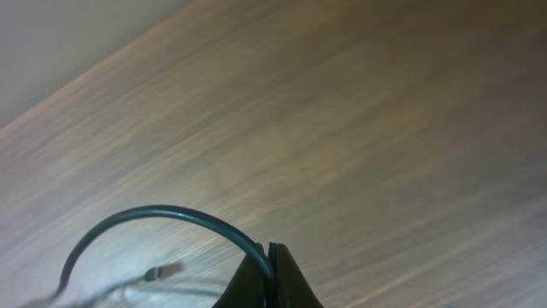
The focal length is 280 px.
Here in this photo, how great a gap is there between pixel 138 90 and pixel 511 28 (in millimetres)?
504

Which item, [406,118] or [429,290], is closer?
[429,290]

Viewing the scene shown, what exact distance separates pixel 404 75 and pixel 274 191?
0.211 meters

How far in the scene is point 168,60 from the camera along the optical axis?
44.4 centimetres

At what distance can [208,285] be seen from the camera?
0.322m

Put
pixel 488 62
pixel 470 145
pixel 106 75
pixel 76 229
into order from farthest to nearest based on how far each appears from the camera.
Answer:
pixel 106 75, pixel 76 229, pixel 488 62, pixel 470 145

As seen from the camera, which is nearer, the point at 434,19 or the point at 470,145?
the point at 470,145

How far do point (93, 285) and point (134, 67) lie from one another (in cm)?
32.9

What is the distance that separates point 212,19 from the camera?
44.7cm

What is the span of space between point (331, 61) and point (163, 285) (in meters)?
0.352

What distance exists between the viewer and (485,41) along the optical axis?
32.9 centimetres

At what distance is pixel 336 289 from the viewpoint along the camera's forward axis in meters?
0.289

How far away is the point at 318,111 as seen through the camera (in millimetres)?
354

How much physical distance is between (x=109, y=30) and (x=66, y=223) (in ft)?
1.022

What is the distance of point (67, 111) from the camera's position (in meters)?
0.466

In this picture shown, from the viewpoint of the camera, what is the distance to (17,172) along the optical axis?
1.484 ft

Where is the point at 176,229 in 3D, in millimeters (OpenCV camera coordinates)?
(-122, 96, 352)

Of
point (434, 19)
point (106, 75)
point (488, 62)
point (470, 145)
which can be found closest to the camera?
point (470, 145)

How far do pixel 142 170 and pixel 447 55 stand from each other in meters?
0.421

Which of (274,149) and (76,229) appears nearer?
(274,149)

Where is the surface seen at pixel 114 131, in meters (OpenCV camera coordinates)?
(-0.245, -0.034, 0.427)

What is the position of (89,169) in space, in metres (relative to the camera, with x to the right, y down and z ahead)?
(-0.277, 0.023, 0.417)

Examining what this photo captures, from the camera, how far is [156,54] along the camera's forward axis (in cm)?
45.4
